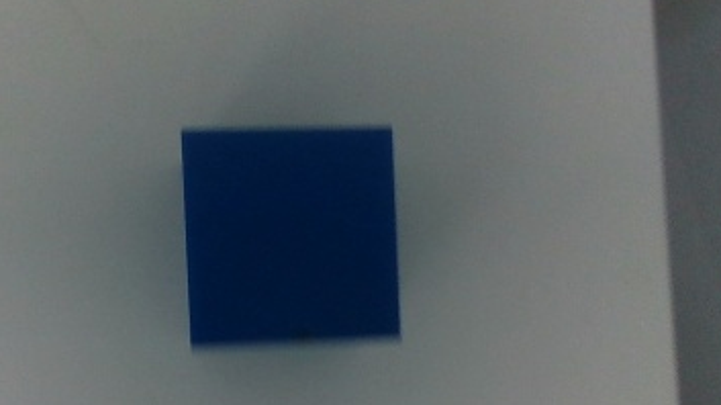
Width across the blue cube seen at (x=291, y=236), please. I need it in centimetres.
5.1
